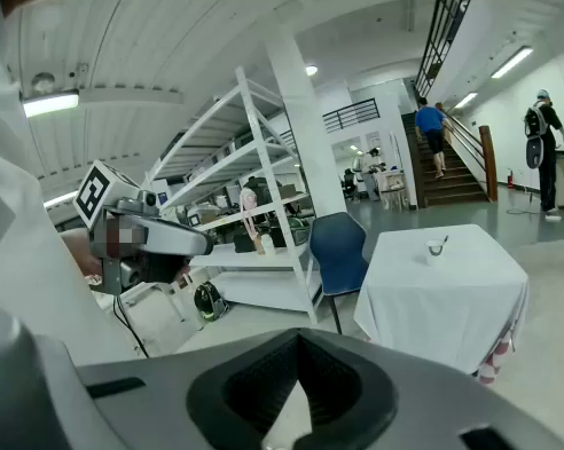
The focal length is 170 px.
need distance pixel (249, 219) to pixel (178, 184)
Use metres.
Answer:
5.65 metres
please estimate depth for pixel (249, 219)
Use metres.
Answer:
1.32 metres
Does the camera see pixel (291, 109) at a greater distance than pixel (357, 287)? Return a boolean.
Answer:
true
